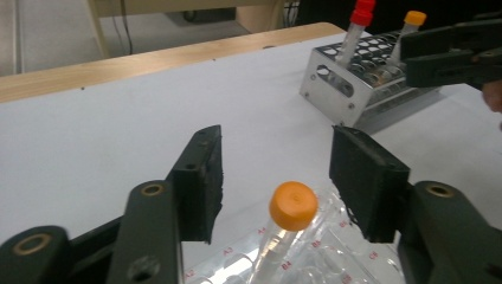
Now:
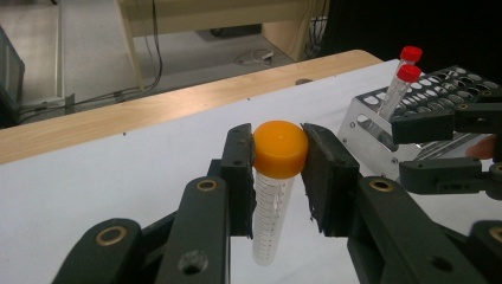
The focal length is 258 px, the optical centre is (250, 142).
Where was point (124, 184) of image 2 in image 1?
[82, 132]
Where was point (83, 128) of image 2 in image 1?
[38, 86]
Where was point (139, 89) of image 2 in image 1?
hidden
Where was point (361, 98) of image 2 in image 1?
[321, 50]
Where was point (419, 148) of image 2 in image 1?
[372, 90]
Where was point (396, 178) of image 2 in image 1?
[352, 123]
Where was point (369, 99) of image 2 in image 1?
[329, 51]
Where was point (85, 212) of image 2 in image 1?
[38, 157]
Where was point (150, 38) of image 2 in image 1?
[119, 19]
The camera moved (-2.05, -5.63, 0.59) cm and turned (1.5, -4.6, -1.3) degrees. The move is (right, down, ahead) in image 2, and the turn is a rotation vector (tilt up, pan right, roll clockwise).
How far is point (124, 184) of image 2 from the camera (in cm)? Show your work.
Same point in image 1: (82, 132)
Lens distortion: small
Corrected for the turn = (82, 132) rotated by (-1.5, 4.6, 1.3) degrees = (110, 136)
Disparity in y = 136 - 184 = -48 px
Pixels from centre = 136 - 142 = -6 px
Depth = (focal length * move down - pixels from centre * move ahead) / disparity = (258 * (-5.63) - (-6) * 0.59) / (-48) = (-1452.54 - (-3.54)) / (-48) = -1449 / (-48) = 30.2 cm
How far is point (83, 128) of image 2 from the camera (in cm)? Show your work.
Same point in image 1: (38, 86)
Lens distortion: small
Corrected for the turn = (38, 86) rotated by (-1.5, 4.6, 1.3) degrees = (73, 92)
Disparity in y = 92 - 128 = -36 px
Pixels from centre = 92 - 142 = -50 px
Depth = (focal length * move down - pixels from centre * move ahead) / disparity = (258 * (-5.63) - (-50) * 0.59) / (-36) = (-1452.54 - (-29.5)) / (-36) = -1423.04 / (-36) = 39.5 cm
